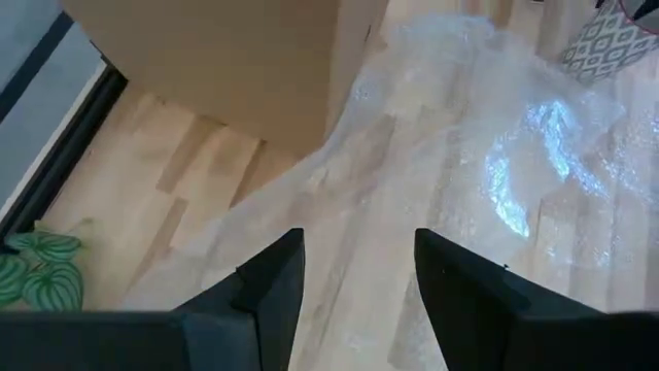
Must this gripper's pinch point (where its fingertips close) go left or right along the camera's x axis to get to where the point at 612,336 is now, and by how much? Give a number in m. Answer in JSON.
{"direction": "right", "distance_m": 0.024}

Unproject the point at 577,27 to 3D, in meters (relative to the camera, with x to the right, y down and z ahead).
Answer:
(0.361, -0.238, 0.487)

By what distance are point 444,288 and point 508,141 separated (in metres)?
0.407

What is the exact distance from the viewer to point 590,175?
42.1cm

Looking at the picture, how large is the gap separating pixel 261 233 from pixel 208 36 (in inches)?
8.25

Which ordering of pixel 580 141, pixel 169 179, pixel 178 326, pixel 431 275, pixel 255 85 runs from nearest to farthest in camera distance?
pixel 178 326 → pixel 431 275 → pixel 255 85 → pixel 169 179 → pixel 580 141

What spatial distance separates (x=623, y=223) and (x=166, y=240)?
1.785 feet

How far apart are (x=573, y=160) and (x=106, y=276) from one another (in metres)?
0.571

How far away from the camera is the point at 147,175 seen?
1.268 ft

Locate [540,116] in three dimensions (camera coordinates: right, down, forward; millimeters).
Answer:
(277, -95, 441)

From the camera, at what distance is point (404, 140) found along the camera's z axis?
0.419 meters

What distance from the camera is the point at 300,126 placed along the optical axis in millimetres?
333

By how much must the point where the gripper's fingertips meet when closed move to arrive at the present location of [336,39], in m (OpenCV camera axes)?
(-0.008, -0.109, 0.091)

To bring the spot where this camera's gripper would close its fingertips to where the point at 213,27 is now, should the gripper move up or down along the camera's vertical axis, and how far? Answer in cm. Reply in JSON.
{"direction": "up", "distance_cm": 13.2}

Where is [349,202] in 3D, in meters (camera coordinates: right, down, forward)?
(0.021, 0.016, 0.393)

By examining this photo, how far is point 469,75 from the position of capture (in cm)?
45.3

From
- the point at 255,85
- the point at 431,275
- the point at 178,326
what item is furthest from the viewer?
the point at 255,85

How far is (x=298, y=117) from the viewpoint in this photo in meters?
0.318

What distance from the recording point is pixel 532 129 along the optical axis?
435mm

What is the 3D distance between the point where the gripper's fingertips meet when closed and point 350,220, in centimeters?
27.8

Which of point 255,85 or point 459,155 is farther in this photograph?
point 459,155

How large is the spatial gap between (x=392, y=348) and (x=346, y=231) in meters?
0.133

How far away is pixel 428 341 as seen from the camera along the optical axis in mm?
356

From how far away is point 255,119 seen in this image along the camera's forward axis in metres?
0.356

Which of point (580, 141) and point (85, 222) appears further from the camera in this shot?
point (580, 141)

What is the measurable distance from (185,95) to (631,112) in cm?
57.8

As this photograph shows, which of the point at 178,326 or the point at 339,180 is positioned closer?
the point at 178,326
